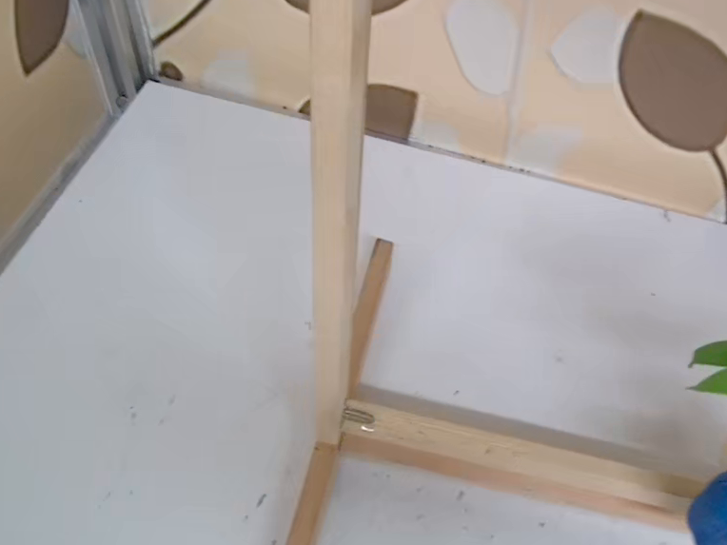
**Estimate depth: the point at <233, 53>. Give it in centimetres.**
57.6

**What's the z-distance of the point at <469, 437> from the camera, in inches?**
12.5

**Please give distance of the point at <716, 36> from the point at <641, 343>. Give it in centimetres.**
20.1

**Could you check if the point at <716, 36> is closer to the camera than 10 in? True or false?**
False.

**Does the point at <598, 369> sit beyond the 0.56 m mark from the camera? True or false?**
False.

